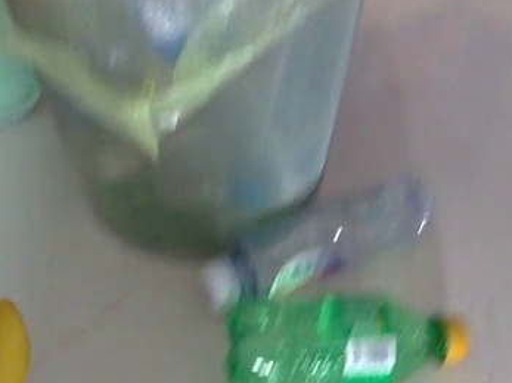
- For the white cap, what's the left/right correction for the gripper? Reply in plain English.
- The TCP must translate sideways to align with the white cap, by 6.0 centimeters to the left.
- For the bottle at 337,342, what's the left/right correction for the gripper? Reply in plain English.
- The TCP must translate sideways to align with the bottle at 337,342, by 1.6 centimeters to the right.
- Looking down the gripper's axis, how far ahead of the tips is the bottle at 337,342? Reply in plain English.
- The bottle at 337,342 lies ahead of the gripper tips, along the gripper axis, by 18.6 centimeters.
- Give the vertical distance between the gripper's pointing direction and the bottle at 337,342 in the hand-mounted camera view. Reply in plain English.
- The gripper-frame vertical offset from the gripper line to the bottle at 337,342 comes out to 20.5 centimeters down.
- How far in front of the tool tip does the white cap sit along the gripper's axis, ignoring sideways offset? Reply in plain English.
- Projected onto the approach axis, the distance from the fingertips to the white cap comes to 23.4 centimeters.
